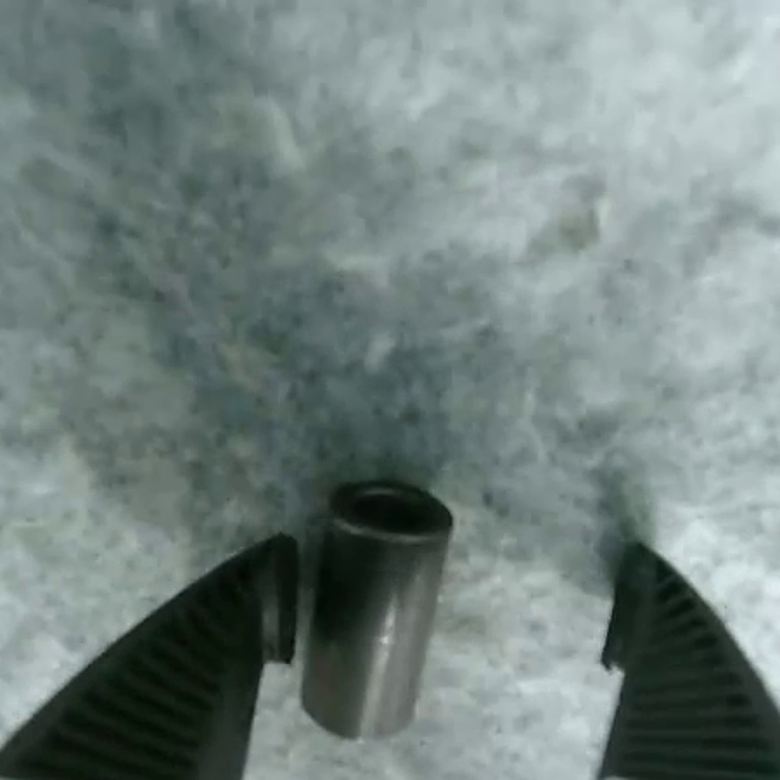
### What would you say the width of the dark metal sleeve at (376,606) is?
0.018m

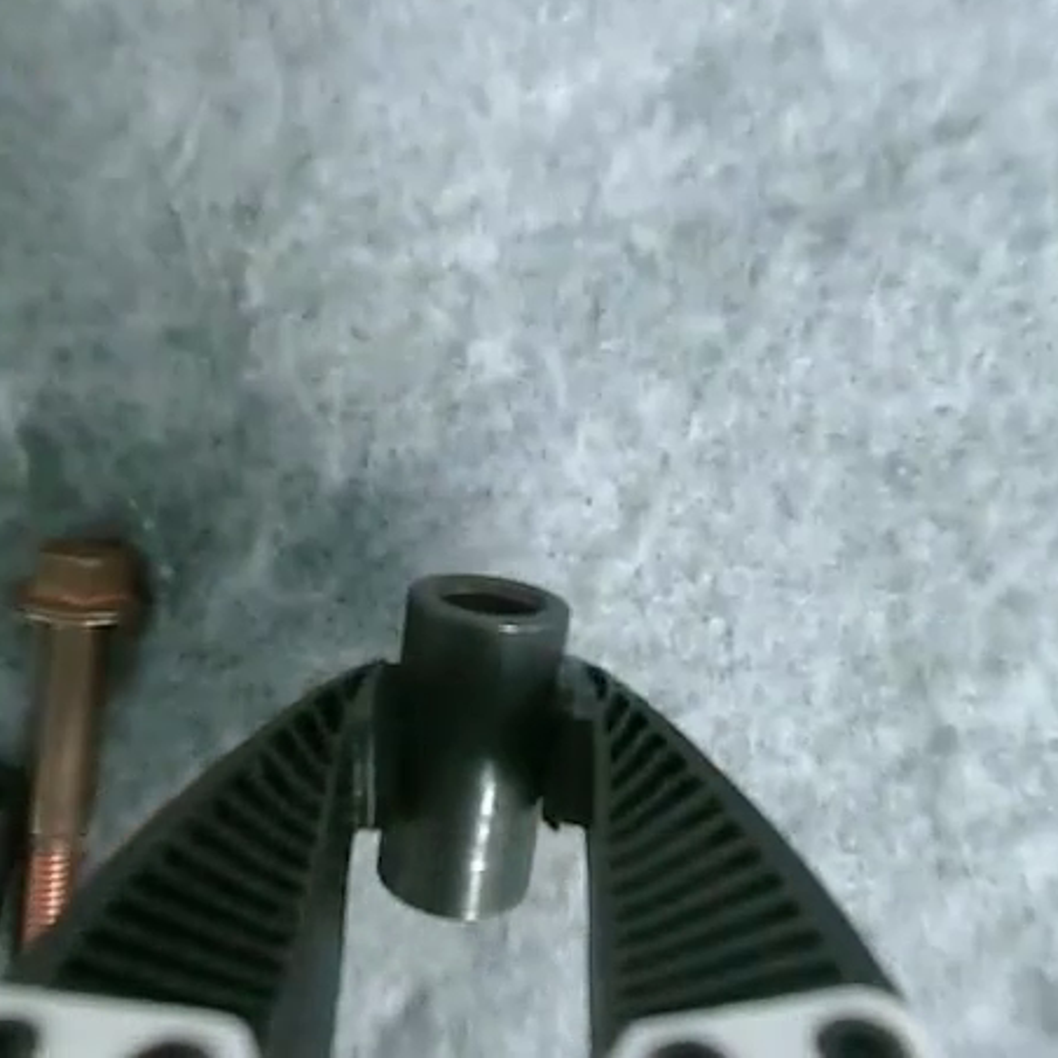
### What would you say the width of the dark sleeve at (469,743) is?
0.019m

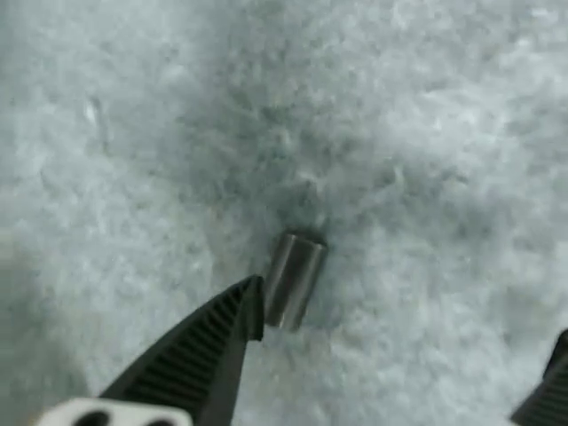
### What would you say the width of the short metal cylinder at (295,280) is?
0.018m

